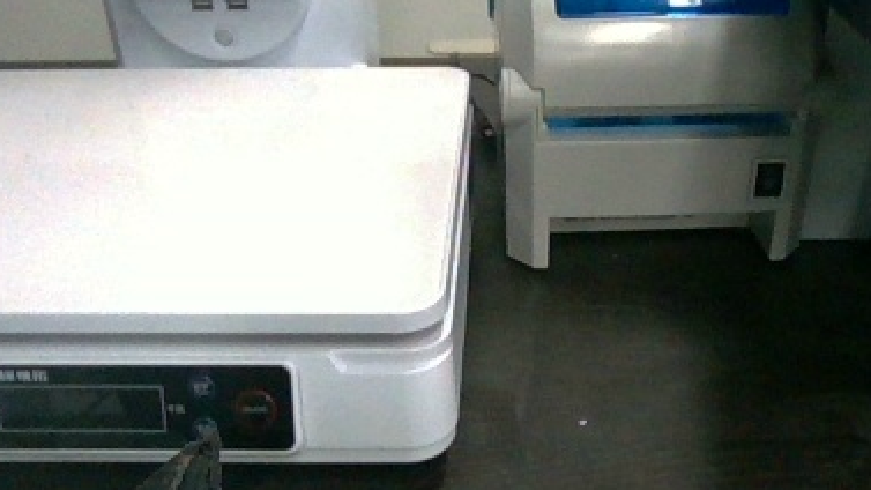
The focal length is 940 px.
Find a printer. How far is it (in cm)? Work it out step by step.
Pixel: (661, 88)
Edges: (498, 85), (816, 73)
Span in pixels = sqrt((816 - 498)^2 + (85 - 73)^2) = 318 px
Actual span ≈ 17.0 cm
Depth = focal length * actual span / span in pixels = 940 * 17.0 / 318 = 50.3 cm
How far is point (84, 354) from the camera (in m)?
0.359
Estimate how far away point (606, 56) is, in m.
0.489
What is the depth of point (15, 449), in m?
0.370
